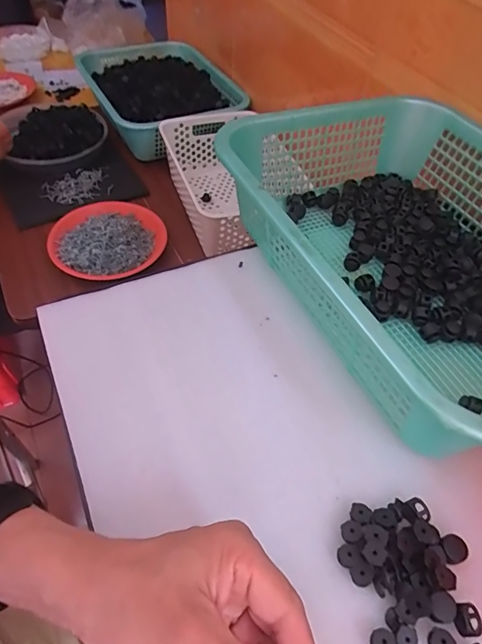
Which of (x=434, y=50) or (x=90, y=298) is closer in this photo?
(x=90, y=298)

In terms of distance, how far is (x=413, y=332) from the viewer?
40.7cm

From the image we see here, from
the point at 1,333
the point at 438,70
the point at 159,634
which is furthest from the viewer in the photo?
the point at 1,333

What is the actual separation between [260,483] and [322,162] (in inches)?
14.82

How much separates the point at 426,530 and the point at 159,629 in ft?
0.597

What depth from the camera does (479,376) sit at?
0.386 metres

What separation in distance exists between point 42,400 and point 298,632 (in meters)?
1.086

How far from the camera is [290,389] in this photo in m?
0.375

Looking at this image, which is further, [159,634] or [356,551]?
[356,551]

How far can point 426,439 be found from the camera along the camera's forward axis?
317 millimetres

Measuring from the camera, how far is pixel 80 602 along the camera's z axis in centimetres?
20.8

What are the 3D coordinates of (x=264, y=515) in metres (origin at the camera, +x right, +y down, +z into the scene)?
(0.018, 0.141, 0.320)

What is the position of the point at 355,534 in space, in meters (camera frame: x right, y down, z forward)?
(0.076, 0.141, 0.291)

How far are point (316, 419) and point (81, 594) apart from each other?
209 mm

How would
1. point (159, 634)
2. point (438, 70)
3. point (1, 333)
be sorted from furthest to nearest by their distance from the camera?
point (1, 333), point (438, 70), point (159, 634)

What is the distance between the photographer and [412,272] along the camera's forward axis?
0.442 m

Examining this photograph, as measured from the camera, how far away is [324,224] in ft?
1.655

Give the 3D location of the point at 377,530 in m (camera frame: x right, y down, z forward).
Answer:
(0.089, 0.135, 0.285)

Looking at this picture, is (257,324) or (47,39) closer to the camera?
(257,324)

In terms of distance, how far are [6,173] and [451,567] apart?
872mm

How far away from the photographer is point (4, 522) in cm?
24.1

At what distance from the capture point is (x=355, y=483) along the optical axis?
31.8 centimetres

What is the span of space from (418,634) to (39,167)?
0.903m
